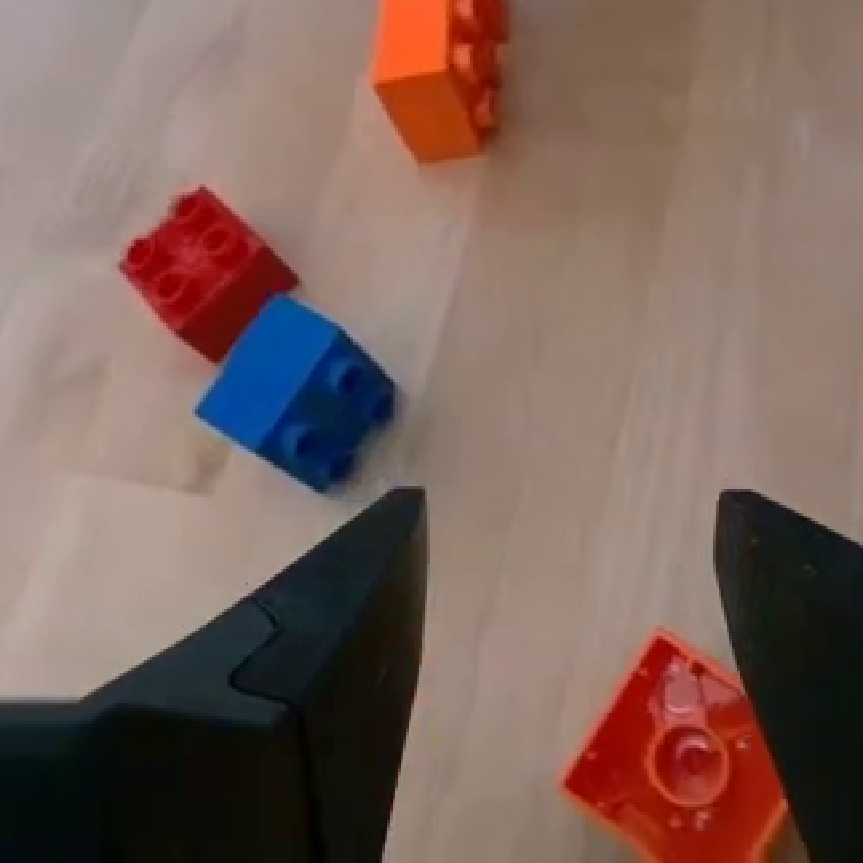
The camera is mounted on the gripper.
An instruction says 'move ___ from the small orange block seen at (671, 778) to reach the small blue block seen at (297, 399)' in the camera's view. Which word would make it wrong, right or left?
Answer: Right.
From the camera's view, the space between the small orange block seen at (671, 778) and the small blue block seen at (297, 399) lies on which side of the small blue block seen at (297, 399), right or left?
Answer: Right.
When a scanner sweeps this picture from top to bottom, does it reach the red block seen at (201, 265) earlier than the small blue block seen at (297, 399)?
Answer: Yes.
To touch the small orange block seen at (671, 778), would the camera have to travel farther than the red block seen at (201, 265) is from it?
Answer: No.
If the photo is revealed on screen with a downward wipe, which of the red block seen at (201, 265) or the small blue block seen at (297, 399) shows up first?
Answer: The red block.
Say someone nudges the red block seen at (201, 265) straight away from the middle of the picture. Would it slide left or right?
Answer: Left.
